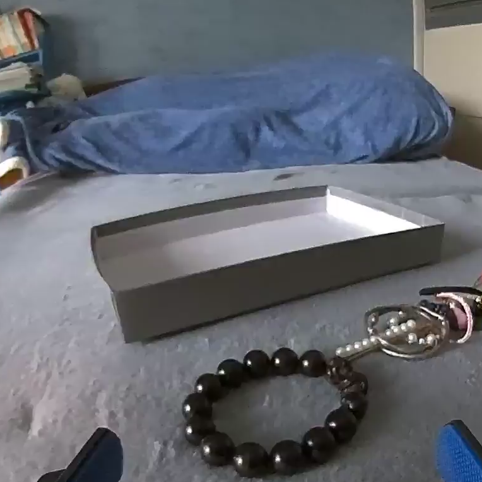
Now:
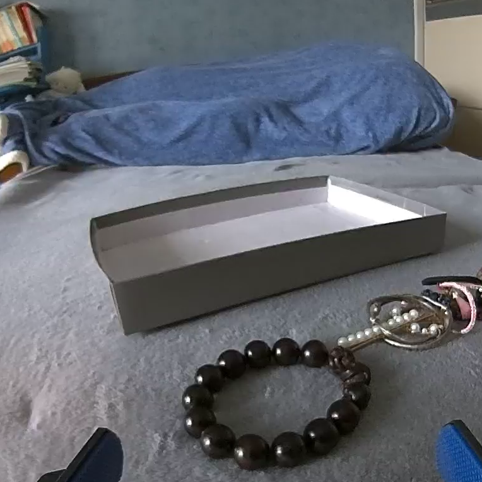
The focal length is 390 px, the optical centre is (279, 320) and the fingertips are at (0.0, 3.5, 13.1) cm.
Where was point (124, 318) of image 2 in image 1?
[125, 327]
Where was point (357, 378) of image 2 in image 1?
[354, 388]
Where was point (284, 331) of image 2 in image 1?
[282, 341]
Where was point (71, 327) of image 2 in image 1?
[72, 336]
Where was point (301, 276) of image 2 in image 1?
[300, 285]
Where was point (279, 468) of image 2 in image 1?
[277, 476]
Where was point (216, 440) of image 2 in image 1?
[215, 448]
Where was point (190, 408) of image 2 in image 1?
[190, 416]
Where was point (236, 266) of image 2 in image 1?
[236, 276]
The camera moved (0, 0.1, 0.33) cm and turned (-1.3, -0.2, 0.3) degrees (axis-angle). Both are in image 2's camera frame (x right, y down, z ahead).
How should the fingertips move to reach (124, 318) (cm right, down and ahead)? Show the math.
In image 1: (125, 327)
Lens distortion: small
With the camera's turn undone = (125, 327) rotated by (1.3, 0.2, -0.3) degrees = (127, 319)
Shift in x = 127 − 124 = 3 px, too small to triangulate
Estimated depth ≈ 21.8 cm
Right of the camera ≈ -9.2 cm
Down from the camera ≈ -0.1 cm
From the fingertips = (right, down, depth) − fingertips = (-9.2, -0.1, 21.8) − (0.0, 3.5, 13.1) = (-9.2, -3.6, 8.7) cm
Between the fingers? no
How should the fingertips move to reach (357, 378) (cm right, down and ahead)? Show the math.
In image 1: (354, 388)
Lens distortion: small
With the camera's turn undone = (354, 388) rotated by (1.3, 0.2, -0.3) degrees = (355, 379)
Shift in x = 355 − 357 = -2 px, too small to triangulate
Estimated depth ≈ 17.9 cm
Right of the camera = (x − centre x) × depth ÷ focal length = (357 − 279) × 17.9 ÷ 390 = 3.6 cm
Down from the camera = (y − centre y) × depth ÷ focal length = (378 − 320) × 17.9 ÷ 390 = 2.7 cm
From the fingertips = (right, down, depth) − fingertips = (3.6, 2.7, 17.9) − (0.0, 3.5, 13.1) = (3.6, -0.8, 4.8) cm
Between the fingers? no
